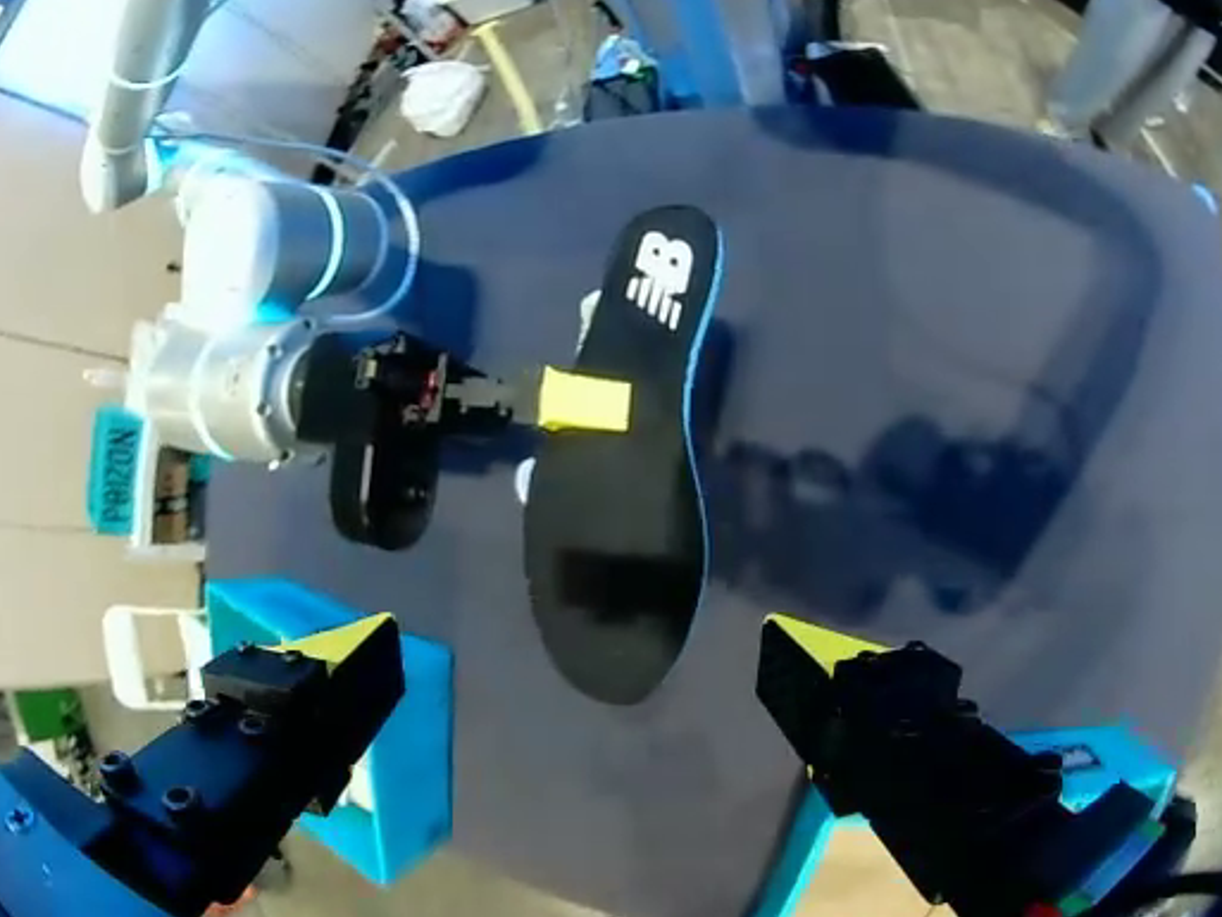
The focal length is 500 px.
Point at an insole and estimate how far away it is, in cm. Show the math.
Position in the image: (625, 470)
Edge pixels: (537, 448), (694, 457)
Apparent size = sqrt((694 - 537)^2 + (457 - 448)^2) = 157 px
Physical size: about 7.5 cm
Depth = focal length * physical size / apparent size = 500 * 7.5 / 157 = 23.9 cm
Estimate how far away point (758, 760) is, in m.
0.385
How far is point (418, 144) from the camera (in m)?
1.794
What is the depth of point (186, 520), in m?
1.352
